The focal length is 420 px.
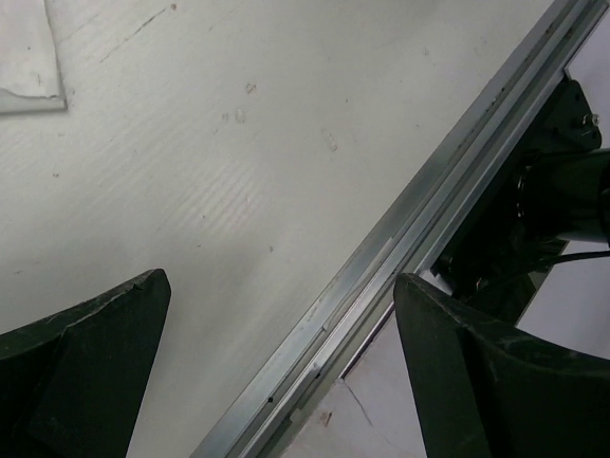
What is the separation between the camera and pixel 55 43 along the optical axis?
0.529 ft

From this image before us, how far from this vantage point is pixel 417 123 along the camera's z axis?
261 millimetres

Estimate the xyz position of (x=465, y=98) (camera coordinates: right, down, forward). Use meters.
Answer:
(0.108, -0.088, 0.282)

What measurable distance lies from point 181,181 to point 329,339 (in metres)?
0.122

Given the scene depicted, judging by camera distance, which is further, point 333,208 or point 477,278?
point 477,278

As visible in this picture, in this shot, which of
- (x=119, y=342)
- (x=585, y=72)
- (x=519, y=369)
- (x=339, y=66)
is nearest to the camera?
(x=519, y=369)

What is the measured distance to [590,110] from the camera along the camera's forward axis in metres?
0.351

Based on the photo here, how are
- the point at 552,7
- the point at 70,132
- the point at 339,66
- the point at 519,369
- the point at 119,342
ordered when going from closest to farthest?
the point at 519,369, the point at 119,342, the point at 70,132, the point at 339,66, the point at 552,7

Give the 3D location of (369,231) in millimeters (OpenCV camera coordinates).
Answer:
(38, 1, 248)

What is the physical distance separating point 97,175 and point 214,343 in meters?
0.095

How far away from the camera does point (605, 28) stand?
35.9 cm

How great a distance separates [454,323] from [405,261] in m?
0.172

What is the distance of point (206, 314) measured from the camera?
7.89 inches

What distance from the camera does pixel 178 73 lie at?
7.33 inches

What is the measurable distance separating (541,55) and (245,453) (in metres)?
0.355

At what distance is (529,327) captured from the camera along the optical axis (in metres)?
0.345

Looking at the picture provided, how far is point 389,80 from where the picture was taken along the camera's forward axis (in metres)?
0.248

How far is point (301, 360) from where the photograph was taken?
23.2 cm

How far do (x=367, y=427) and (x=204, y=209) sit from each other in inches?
6.60

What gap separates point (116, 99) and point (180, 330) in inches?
4.21

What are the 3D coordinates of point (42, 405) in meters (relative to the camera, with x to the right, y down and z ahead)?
(-0.050, 0.034, 0.077)

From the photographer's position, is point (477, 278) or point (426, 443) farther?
point (477, 278)
